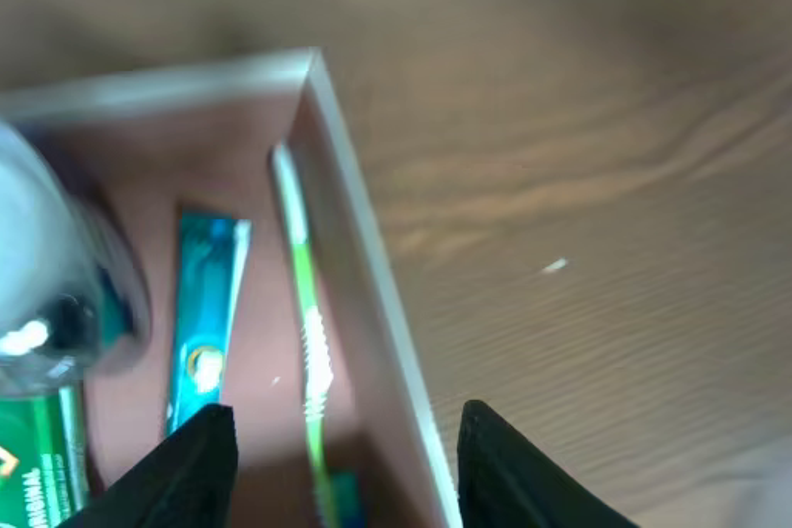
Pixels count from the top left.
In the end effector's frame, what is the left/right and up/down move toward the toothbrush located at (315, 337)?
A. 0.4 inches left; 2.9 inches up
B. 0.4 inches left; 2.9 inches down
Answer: B
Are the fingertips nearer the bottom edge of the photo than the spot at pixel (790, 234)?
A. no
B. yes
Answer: B
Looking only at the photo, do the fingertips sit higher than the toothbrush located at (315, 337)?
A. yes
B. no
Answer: B
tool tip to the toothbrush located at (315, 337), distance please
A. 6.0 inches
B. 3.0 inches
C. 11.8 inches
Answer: A
